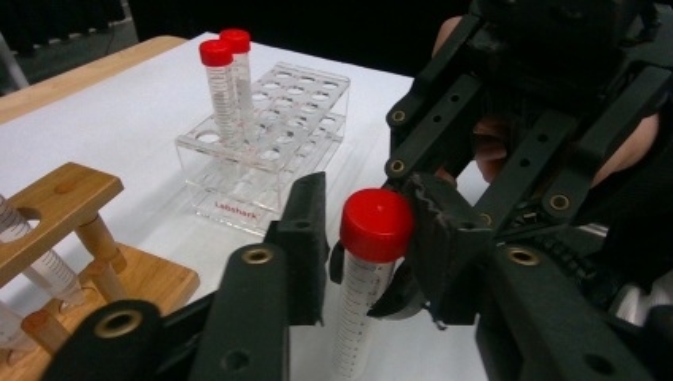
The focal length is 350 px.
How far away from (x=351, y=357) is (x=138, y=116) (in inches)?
14.33

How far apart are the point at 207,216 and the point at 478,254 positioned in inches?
9.93

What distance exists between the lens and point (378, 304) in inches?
4.54

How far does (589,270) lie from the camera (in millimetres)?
264

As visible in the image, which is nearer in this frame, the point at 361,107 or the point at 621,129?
the point at 621,129

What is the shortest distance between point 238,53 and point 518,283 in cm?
23.6

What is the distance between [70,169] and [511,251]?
0.711 ft

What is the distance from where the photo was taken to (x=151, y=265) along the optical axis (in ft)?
0.74

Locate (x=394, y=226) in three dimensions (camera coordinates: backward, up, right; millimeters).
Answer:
(-87, -9, 15)

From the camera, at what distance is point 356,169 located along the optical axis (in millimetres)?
347

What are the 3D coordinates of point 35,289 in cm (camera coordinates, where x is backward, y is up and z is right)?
(-22.4, -6.5, -19.7)

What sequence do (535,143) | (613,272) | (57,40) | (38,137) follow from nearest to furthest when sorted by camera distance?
(535,143) < (613,272) < (38,137) < (57,40)

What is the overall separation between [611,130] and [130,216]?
0.31 metres

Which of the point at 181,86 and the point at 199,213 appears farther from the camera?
the point at 181,86

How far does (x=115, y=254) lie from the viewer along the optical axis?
0.699 ft

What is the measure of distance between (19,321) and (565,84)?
0.26 m

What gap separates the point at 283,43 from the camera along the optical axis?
1.09 meters

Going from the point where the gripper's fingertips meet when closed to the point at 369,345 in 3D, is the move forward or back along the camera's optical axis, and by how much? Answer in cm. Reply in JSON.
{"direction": "forward", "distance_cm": 2.9}

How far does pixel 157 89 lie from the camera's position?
0.43 metres

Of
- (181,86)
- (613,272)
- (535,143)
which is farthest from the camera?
(181,86)

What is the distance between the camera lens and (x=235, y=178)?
10.63 inches

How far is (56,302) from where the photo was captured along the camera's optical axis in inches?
7.99

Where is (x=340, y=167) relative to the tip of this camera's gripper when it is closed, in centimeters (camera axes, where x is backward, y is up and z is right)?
(-23.4, 3.1, -0.6)

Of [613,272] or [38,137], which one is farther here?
[38,137]

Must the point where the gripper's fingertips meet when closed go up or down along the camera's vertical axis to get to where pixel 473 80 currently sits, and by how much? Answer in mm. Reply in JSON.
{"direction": "up", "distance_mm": 49}

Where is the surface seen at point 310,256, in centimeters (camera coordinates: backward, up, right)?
(-7.5, -1.4, -0.6)

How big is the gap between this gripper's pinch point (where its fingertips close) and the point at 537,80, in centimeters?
7.3
